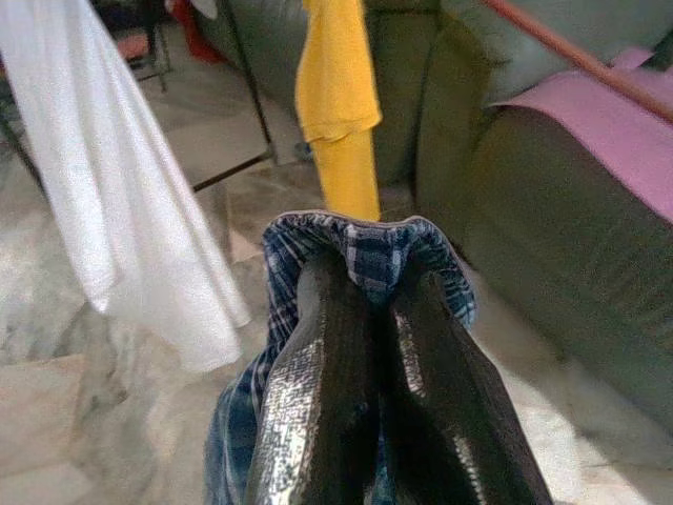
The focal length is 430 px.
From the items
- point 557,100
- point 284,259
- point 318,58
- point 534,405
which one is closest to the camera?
point 284,259

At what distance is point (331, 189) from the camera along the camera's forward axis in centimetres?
62.9

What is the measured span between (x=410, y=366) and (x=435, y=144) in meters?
0.88

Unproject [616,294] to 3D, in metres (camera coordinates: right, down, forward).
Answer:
(0.423, 0.064, 0.648)

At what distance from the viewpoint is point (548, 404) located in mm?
792

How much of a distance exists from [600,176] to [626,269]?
0.465 feet

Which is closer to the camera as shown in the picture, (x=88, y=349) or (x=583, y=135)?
(x=583, y=135)

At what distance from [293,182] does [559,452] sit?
84.8cm

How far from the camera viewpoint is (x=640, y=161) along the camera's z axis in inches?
22.02

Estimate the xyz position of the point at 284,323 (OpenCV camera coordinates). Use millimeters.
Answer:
(-15, 19, 114)

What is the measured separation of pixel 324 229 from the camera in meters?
0.09

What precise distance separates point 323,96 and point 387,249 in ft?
1.52

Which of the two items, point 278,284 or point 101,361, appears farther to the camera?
point 101,361

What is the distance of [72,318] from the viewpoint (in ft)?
2.88

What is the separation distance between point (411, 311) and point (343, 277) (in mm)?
16

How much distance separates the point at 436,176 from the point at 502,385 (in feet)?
2.94

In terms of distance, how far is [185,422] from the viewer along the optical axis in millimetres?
754

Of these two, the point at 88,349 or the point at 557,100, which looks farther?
the point at 88,349

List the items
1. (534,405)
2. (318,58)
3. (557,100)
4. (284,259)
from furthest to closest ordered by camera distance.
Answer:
(534,405)
(557,100)
(318,58)
(284,259)

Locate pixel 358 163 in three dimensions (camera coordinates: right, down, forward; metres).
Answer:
(0.026, -0.120, 0.581)

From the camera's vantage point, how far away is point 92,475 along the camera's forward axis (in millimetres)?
708

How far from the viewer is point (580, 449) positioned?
2.446ft

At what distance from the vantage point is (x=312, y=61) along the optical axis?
19.38 inches
